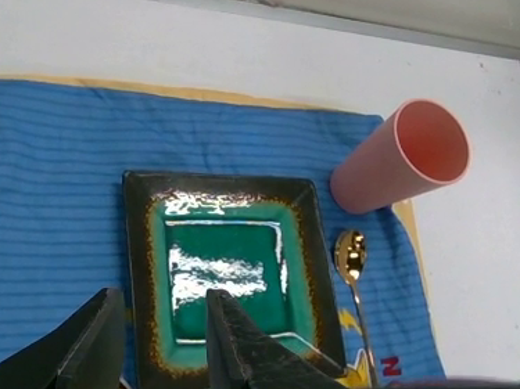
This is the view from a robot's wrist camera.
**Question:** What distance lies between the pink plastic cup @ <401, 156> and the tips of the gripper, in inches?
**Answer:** Approximately 15.7 in

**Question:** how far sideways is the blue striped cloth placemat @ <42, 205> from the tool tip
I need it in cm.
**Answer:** Left: 12.0 cm

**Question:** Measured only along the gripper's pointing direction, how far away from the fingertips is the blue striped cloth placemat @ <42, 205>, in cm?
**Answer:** Approximately 25.1 cm

